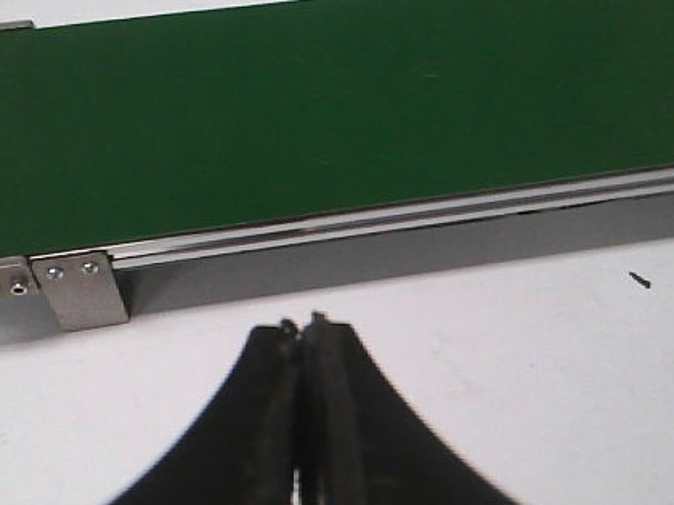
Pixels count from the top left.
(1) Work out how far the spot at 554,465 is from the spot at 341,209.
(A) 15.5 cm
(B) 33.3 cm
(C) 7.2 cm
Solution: (A)
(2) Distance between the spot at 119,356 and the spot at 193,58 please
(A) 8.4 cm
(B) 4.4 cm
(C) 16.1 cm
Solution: (C)
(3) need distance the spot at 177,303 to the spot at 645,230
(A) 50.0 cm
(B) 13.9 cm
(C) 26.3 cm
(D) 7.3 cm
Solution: (C)
